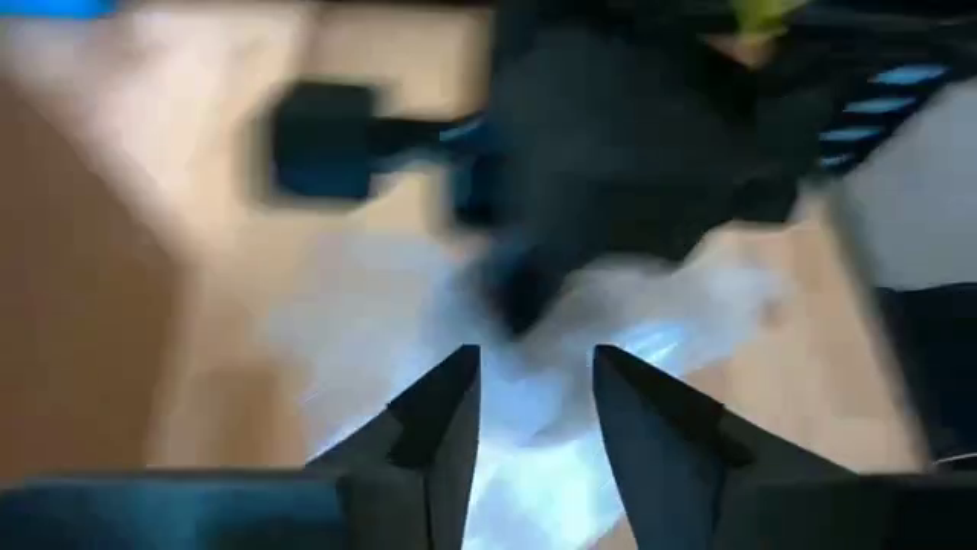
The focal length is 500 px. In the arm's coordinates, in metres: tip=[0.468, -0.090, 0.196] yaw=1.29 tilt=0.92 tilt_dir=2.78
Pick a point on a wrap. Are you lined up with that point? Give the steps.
Wrap: at (519, 413)
Spot straight below the gripper: (479, 503)
Offset right in the image ~ 0.023 m
Offset up in the image ~ 0.049 m
Image right, in the arm's axes = (cos(yaw), sin(yaw)) = (cos(1.29), sin(1.29)) = (0.277, 0.961)
Image up, in the arm's axes = (-sin(yaw), cos(yaw)) = (-0.961, 0.277)
Move = offset right * image right + offset up * image up = 0.023 * (0.277, 0.961) + 0.049 * (-0.961, 0.277) = (-0.041, 0.036) m
Goal = tip + move = (0.468, -0.090) + (-0.041, 0.036) = (0.427, -0.054) m
Distance to move = sqrt((-0.041)**2 + 0.036**2) = 0.055 m
Lined up (within 0.02 m)? 0.055 >= 0.02, so no
